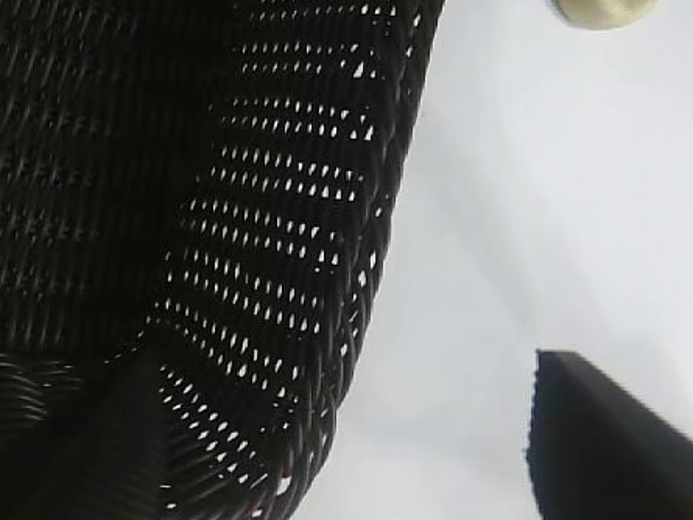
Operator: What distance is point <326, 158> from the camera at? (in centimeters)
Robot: About 26.9 cm from the camera.
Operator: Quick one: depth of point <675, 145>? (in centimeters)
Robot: Point <675, 145> sits about 50.0 cm away.
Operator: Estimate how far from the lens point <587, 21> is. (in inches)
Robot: Its depth is about 16.8 in.
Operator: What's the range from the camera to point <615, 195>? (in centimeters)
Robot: About 47.6 cm.
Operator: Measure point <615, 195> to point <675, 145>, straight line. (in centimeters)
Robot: It comes to 6.2 cm.
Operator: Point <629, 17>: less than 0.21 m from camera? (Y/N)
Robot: N
